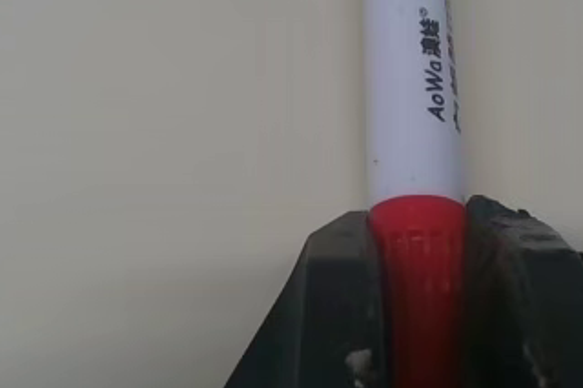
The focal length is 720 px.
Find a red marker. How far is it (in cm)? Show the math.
Location: (414, 110)
Endpoints: (367, 105), (456, 100)
Apparent span = √((456 - 367)² + (105 - 100)²) = 89 px
Actual span ≈ 1.3 cm
Distance from the camera = focal length × actual span / apparent span = 720 × 1.3 / 89 = 10.5 cm
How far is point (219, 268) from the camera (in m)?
0.110
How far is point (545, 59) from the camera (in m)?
0.137
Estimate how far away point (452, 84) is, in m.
0.107
